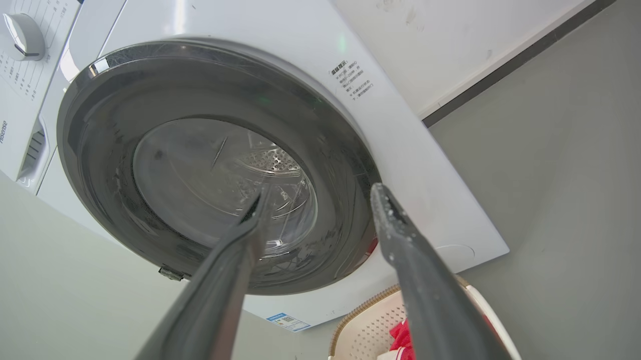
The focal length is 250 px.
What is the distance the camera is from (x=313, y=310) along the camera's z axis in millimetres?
647

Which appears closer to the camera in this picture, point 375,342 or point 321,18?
point 321,18

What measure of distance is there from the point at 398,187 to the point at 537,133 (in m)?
0.503

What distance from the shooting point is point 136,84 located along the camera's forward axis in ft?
0.872

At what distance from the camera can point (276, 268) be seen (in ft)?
1.618

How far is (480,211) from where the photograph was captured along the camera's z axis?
0.413 metres

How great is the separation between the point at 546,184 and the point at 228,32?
0.669 meters

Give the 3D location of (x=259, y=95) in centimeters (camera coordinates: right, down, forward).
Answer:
(-6.4, -8.9, 26.5)

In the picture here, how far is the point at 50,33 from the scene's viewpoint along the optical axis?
0.939 ft

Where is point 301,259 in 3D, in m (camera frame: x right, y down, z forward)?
(-0.034, 0.155, 0.468)

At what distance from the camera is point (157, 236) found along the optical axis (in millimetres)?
464

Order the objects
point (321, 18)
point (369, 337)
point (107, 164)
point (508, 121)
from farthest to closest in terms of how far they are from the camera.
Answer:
point (508, 121) → point (369, 337) → point (107, 164) → point (321, 18)

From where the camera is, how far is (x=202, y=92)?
0.272 metres

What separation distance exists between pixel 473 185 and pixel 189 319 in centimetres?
74.8

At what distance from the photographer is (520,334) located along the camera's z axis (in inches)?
16.09

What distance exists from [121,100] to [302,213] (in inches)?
11.91

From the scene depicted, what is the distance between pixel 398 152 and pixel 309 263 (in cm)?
26.2

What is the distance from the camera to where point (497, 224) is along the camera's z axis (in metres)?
0.551

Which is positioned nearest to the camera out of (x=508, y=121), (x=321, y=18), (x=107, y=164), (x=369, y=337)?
(x=321, y=18)

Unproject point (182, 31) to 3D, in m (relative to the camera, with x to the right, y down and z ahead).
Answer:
(-0.154, -0.164, 0.273)

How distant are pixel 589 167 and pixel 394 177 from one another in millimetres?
448

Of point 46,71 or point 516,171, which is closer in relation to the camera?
point 46,71
